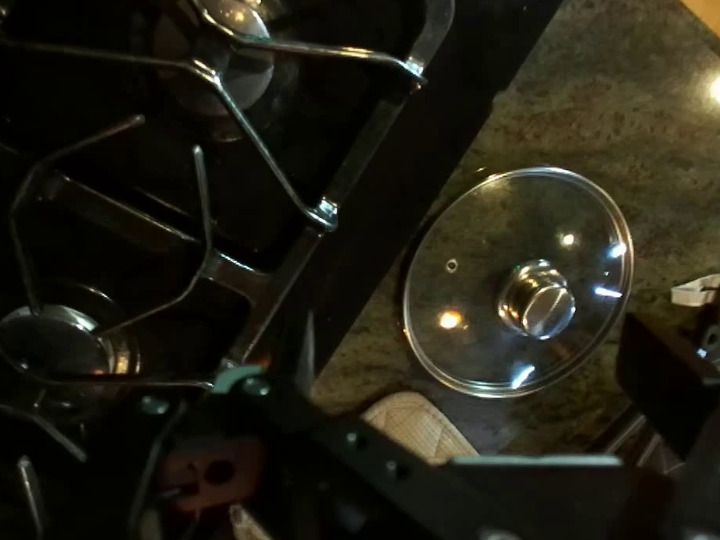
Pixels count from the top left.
If the camera wanted to lean toward the lid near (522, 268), which way would it lean, left or right?
Answer:
right
Would the claim that the shiny metal knob is smaller than the lid be incorrect for the real objects?
Answer:
no
Would it be wrong to call the shiny metal knob the larger one compared with the lid?
Answer:
yes
